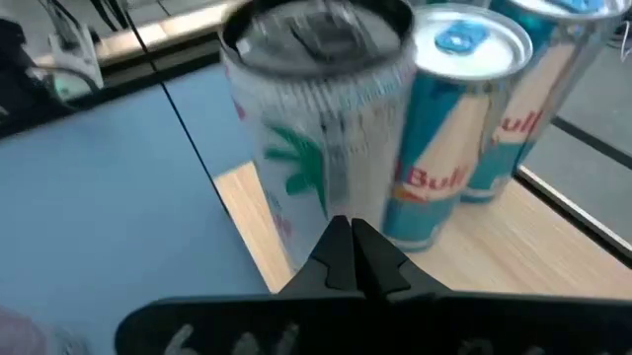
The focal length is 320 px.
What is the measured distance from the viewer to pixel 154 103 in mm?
393

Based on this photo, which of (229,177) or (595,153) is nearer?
(229,177)

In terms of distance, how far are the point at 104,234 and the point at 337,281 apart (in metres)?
0.299

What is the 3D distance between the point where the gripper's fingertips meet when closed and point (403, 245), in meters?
0.099

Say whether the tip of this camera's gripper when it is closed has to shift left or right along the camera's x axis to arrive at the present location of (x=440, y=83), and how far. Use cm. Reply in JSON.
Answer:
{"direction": "right", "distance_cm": 3.0}

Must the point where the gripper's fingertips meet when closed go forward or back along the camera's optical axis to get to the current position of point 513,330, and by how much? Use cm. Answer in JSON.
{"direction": "back", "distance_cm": 7.3}

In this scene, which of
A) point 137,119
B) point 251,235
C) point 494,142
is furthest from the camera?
point 137,119

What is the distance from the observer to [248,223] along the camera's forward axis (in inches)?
8.99

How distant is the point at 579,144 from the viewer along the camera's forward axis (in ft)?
4.554

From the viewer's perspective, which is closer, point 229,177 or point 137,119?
point 229,177

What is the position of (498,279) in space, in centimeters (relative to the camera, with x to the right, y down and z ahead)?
(11.0, 6.2, 19.4)

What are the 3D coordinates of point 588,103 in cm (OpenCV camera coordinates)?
(132.1, -37.3, 155.1)

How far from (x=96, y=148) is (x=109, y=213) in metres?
0.097

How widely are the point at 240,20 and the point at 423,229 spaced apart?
0.139 m

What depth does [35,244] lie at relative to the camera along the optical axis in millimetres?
282

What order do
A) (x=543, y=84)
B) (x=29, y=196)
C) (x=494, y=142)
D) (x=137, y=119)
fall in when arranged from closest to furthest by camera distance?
1. (x=543, y=84)
2. (x=494, y=142)
3. (x=29, y=196)
4. (x=137, y=119)

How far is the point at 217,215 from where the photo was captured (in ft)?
0.947

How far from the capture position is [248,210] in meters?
0.236

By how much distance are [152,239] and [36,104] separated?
0.246m

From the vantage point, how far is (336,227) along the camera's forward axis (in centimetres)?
9.5

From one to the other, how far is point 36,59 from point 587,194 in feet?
5.326

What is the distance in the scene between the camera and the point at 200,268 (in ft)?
0.850

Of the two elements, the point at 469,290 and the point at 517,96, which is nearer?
the point at 517,96

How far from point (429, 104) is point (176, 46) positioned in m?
0.432

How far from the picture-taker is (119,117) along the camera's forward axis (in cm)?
37.9

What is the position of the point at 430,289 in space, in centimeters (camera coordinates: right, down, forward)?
(2.1, 2.1, 6.0)

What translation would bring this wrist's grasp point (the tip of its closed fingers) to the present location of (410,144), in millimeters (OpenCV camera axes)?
(27, -33, 23)
